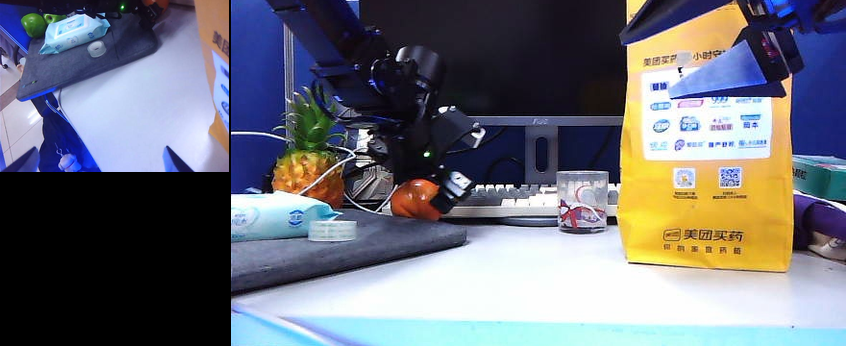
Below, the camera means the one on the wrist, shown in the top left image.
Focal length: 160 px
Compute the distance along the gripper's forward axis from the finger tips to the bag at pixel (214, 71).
0.041 metres
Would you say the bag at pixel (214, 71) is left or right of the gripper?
right
